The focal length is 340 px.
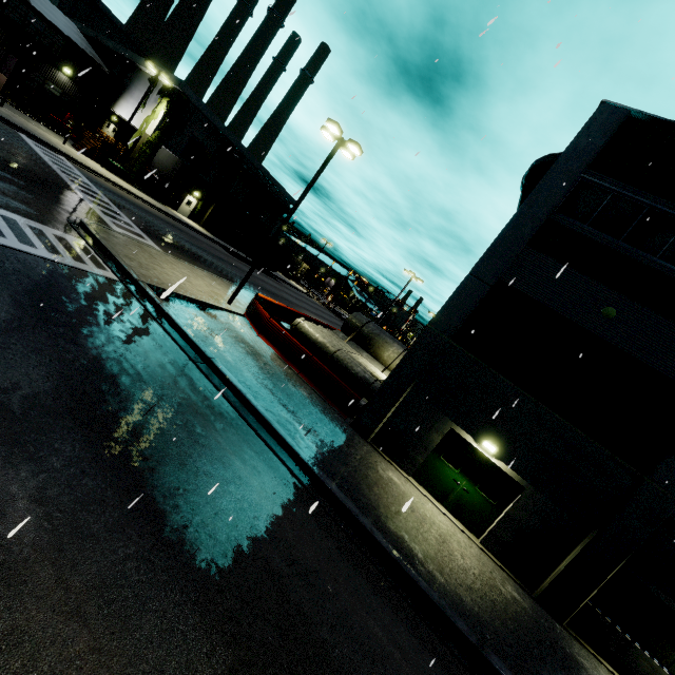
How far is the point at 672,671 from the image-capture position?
9555 mm

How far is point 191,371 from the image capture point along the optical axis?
9.40 meters

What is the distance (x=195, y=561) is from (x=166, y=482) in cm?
141

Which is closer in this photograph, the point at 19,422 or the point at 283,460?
the point at 19,422

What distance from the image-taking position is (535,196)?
12.4 m

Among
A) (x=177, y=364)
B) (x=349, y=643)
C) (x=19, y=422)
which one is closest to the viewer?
(x=19, y=422)

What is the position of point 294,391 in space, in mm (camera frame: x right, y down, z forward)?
(-1679, 2135, 13266)

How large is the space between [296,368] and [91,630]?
468 inches

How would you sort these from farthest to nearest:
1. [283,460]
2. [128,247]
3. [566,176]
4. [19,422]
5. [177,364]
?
[128,247] → [566,176] → [177,364] → [283,460] → [19,422]

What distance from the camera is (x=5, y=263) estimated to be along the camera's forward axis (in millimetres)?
8125

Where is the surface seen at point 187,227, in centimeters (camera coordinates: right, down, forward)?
(-1559, -1143, 3500)

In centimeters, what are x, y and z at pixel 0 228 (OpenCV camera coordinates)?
(-942, -305, 944)

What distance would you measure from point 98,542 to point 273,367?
9.89 m

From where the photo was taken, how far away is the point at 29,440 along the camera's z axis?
15.5 ft

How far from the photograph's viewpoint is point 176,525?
16.6ft

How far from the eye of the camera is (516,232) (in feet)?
40.9

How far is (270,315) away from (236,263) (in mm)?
22408

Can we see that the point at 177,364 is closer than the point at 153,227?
Yes

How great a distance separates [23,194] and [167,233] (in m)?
12.3

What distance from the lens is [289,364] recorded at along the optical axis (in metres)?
15.3

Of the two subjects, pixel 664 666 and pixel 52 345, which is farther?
pixel 664 666

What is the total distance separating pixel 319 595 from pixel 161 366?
247 inches

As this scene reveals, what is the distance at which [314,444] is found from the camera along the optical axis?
10.9 meters
